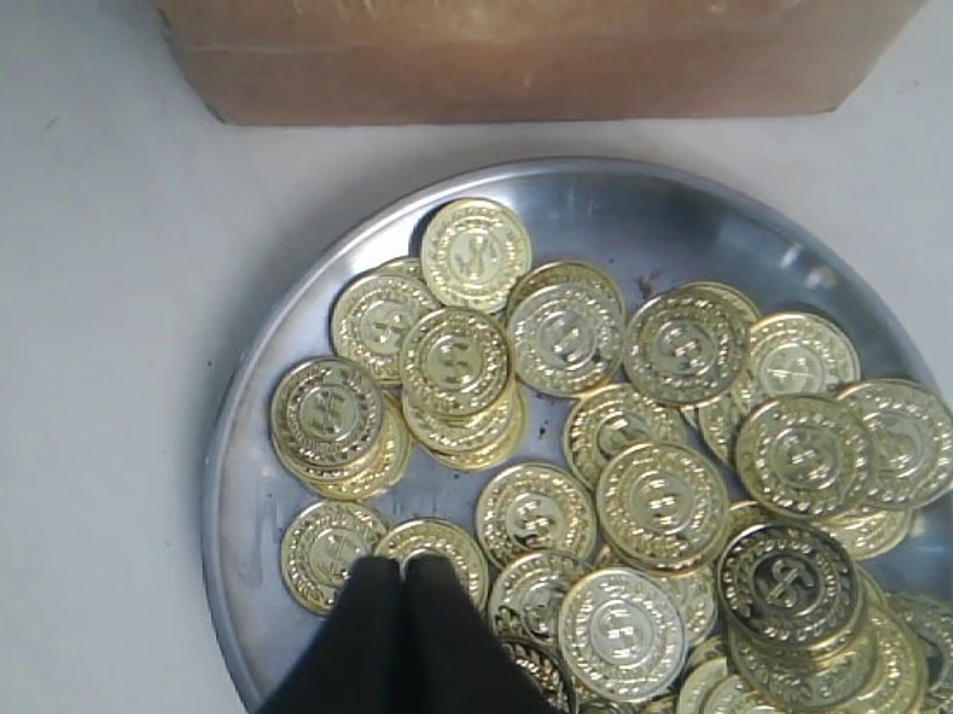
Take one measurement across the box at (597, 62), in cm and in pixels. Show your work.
Physical span ≈ 18.8 cm
Endpoints: (180, 62), (874, 62)
Span in pixels = 874 - 180 = 694 px
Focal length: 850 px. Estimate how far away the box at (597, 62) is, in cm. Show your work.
Distance from the camera = focal length · physical span / span in pixels = 850 · 18.8 / 694 = 23.0 cm
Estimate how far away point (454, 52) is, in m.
0.229
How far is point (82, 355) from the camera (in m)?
0.273
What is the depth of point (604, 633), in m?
0.230
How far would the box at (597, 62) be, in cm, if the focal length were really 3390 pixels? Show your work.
Distance from the camera = focal length · physical span / span in pixels = 3390 · 18.8 / 694 = 91.8 cm
